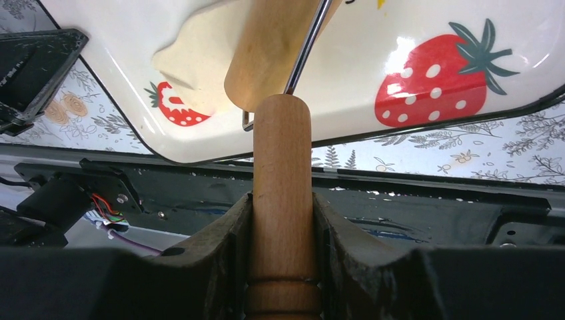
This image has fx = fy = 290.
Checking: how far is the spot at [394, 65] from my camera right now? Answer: ~7.8 in
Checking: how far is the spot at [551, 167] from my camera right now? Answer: ~8.5 in
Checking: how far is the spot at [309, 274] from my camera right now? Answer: ~4.3 in
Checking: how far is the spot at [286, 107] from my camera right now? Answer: ~5.3 in
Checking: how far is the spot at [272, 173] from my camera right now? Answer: ~4.8 in
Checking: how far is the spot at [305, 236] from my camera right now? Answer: ~4.5 in
